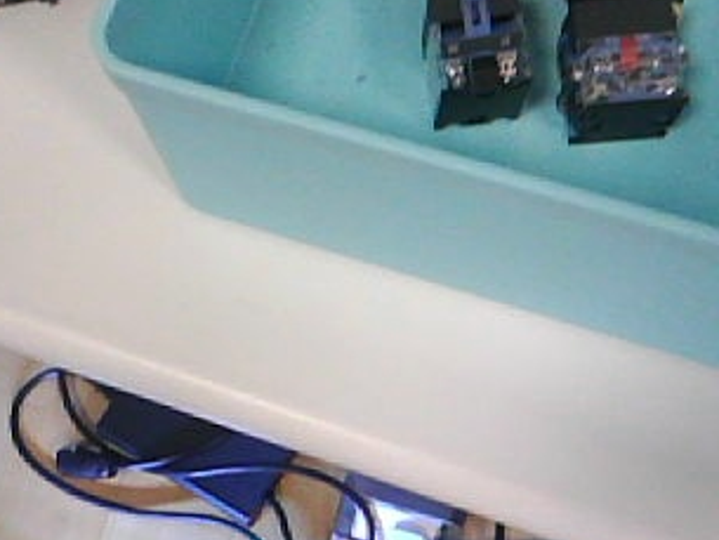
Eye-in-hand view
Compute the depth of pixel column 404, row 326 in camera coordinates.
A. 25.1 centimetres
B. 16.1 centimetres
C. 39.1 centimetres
C. 39.1 centimetres
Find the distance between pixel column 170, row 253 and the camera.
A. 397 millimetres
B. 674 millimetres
A. 397 millimetres
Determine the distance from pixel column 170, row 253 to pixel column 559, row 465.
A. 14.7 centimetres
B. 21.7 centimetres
A. 14.7 centimetres
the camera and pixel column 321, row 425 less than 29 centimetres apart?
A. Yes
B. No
B. No
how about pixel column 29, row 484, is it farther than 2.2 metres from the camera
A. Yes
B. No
B. No
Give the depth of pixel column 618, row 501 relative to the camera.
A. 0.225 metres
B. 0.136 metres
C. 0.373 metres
C. 0.373 metres
